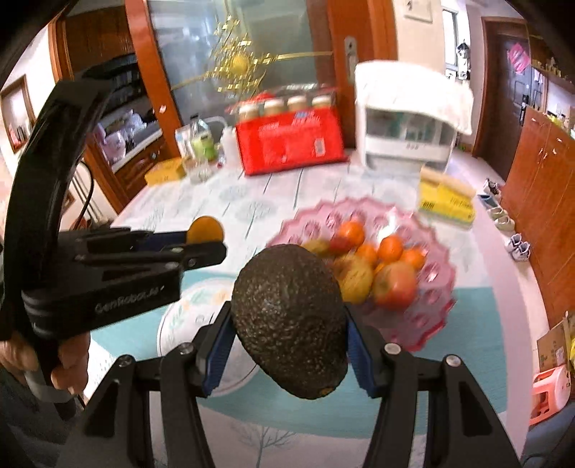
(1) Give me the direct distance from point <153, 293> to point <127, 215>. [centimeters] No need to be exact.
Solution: I get 74 centimeters.
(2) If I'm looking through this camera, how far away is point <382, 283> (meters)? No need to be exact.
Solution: Roughly 0.26 meters.
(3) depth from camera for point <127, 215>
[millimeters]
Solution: Point <127, 215> sits about 609 millimeters away.
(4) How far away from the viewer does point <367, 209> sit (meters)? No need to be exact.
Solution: Roughly 0.36 meters.
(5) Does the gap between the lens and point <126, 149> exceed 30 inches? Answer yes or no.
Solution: yes
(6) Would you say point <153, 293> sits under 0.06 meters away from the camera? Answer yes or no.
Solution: no
